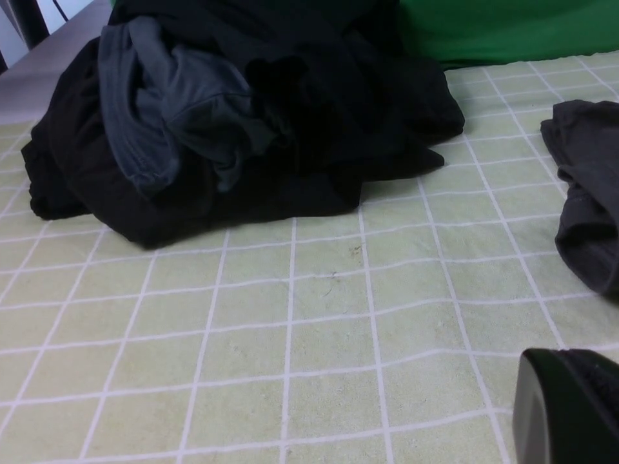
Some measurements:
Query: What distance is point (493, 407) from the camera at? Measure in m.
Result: That's 0.265 m.
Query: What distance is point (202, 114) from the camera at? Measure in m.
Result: That's 0.362 m.
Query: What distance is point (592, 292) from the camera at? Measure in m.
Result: That's 0.317 m.
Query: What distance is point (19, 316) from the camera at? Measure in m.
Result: That's 0.371 m.
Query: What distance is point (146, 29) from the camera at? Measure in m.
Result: That's 0.416 m.
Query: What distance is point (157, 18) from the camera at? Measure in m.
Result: That's 0.417 m.
